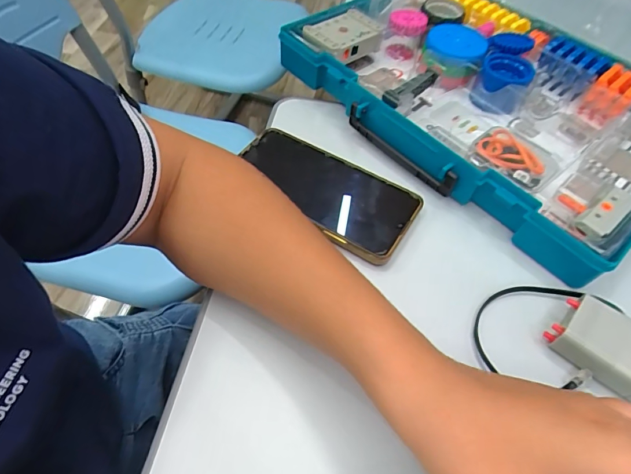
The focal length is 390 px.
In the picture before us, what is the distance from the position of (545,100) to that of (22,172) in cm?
43.9

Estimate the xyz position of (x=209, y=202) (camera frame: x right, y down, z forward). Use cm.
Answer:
(-6.8, -2.2, 25.4)

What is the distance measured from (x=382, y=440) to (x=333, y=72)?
30.7 cm

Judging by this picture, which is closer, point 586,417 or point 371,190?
point 586,417

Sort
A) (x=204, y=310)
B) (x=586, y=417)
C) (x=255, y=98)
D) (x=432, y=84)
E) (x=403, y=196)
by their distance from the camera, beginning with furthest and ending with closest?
(x=255, y=98), (x=432, y=84), (x=403, y=196), (x=204, y=310), (x=586, y=417)

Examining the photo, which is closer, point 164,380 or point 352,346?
point 352,346

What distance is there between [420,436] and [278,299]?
100 millimetres

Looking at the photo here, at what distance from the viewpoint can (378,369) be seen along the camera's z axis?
0.582 feet

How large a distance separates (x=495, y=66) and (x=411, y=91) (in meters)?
0.089

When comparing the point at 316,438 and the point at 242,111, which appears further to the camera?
the point at 242,111

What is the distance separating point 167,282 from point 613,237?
0.519 meters

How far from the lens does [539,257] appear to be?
30.1 centimetres

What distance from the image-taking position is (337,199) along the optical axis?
1.070 feet

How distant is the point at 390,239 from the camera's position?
0.979ft

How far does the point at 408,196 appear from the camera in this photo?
32.8 cm

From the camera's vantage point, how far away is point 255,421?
24.4 centimetres

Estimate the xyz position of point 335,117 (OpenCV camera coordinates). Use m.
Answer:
(0.020, -0.117, 0.389)

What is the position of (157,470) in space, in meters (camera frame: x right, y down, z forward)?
(-0.092, 0.137, 0.231)

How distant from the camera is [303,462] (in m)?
0.231

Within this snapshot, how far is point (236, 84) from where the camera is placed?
0.894 metres

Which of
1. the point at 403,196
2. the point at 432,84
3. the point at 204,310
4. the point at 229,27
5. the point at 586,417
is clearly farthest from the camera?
the point at 229,27

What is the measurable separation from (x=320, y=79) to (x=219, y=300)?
23.5cm

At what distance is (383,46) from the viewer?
0.417m
